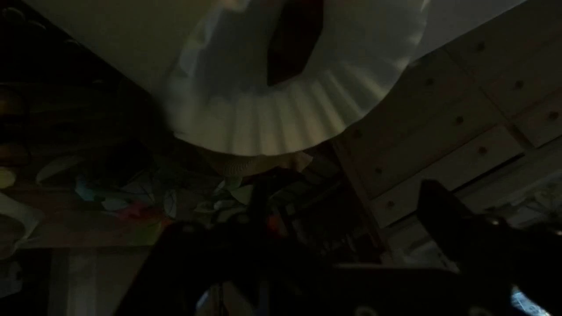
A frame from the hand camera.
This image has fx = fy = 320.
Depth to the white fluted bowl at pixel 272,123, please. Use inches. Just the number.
9.5
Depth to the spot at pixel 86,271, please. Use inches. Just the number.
60.2
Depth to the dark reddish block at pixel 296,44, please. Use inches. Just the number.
8.2
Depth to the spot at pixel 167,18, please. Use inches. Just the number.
7.2
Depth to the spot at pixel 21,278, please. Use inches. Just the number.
54.0
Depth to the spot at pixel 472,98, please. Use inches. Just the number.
57.0
